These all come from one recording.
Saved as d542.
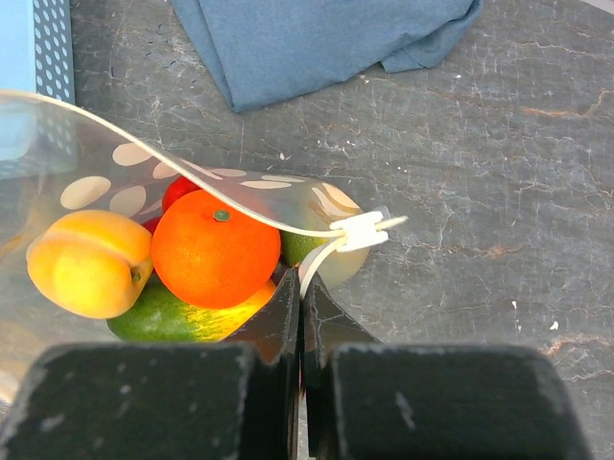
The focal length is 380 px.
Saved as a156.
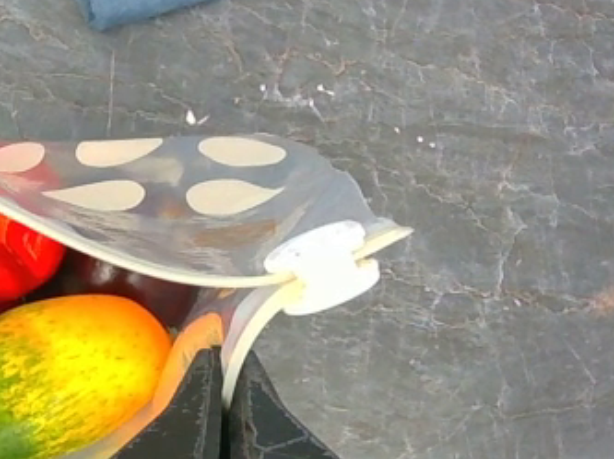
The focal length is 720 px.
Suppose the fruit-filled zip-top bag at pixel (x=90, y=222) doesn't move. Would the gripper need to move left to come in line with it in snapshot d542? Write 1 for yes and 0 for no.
1
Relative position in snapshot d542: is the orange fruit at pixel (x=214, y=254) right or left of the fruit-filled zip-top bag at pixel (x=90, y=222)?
Right
